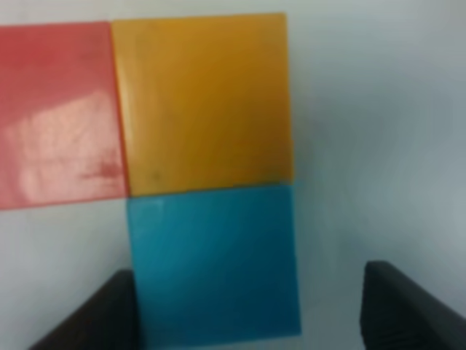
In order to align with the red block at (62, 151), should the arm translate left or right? Left.
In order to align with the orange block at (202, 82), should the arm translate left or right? Left.
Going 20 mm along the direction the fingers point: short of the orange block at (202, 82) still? Nope.
